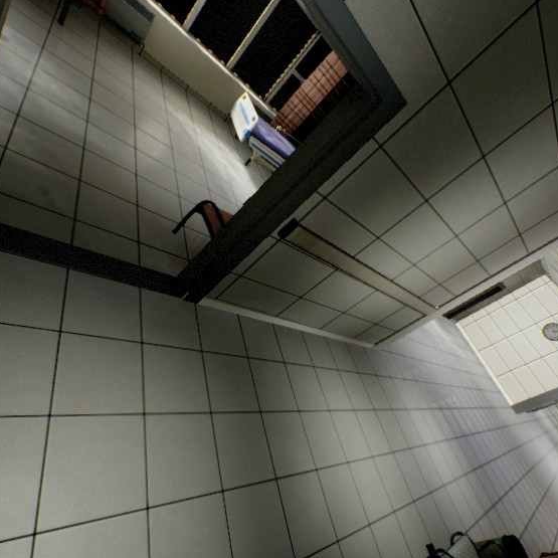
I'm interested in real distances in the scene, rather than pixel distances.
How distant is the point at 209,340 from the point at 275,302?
0.83 meters

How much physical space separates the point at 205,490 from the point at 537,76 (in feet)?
10.9

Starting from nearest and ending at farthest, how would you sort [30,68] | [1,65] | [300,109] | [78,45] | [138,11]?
[1,65], [30,68], [78,45], [138,11], [300,109]

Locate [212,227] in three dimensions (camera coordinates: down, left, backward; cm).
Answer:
(-47, 61, -299)

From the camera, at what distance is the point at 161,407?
209 centimetres

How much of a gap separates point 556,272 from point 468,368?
359 centimetres

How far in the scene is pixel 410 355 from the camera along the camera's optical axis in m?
6.30

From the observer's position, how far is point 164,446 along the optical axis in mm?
1953

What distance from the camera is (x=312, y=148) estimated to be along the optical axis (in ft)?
6.84

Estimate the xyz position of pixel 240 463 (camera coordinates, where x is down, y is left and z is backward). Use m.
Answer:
(1.31, 0.27, -2.25)

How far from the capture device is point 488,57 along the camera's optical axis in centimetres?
185

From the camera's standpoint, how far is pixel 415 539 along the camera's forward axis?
3.09m

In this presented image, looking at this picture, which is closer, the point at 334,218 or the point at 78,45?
the point at 334,218

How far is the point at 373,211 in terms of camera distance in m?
2.61

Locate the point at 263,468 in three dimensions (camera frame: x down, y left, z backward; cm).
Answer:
(141, 11, -236)

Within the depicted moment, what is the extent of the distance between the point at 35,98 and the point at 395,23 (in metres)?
3.19

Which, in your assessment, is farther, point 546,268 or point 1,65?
point 546,268

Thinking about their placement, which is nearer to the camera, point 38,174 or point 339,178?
point 339,178

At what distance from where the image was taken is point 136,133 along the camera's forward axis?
393 cm

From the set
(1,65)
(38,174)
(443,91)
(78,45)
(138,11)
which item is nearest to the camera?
(443,91)

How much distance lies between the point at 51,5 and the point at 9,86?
8.17 ft

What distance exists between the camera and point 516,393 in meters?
10.6

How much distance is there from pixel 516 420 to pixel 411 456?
8419 mm
